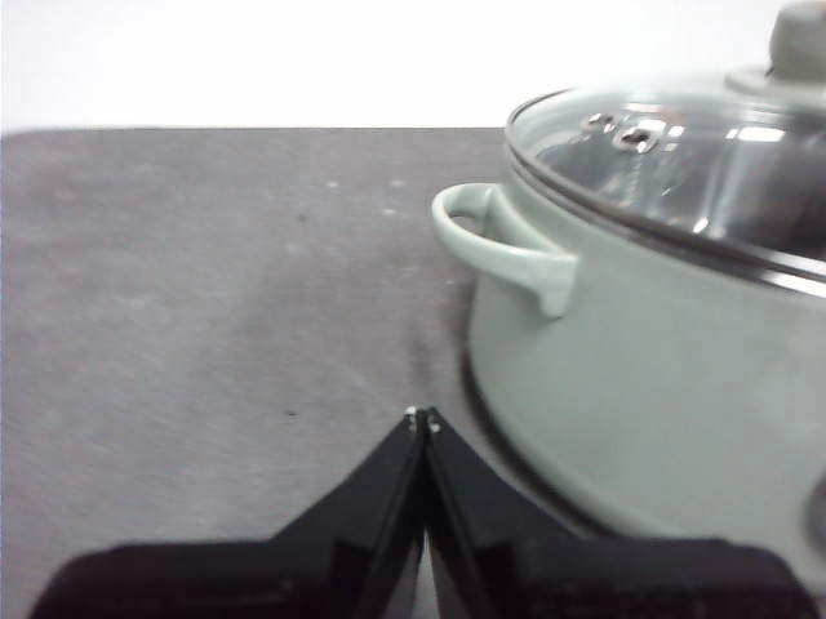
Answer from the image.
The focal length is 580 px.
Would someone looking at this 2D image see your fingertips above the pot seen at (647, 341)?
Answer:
no
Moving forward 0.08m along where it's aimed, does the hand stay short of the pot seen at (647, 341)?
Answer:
no
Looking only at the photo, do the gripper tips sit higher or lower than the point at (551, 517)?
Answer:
higher
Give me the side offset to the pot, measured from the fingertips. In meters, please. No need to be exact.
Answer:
right by 0.07
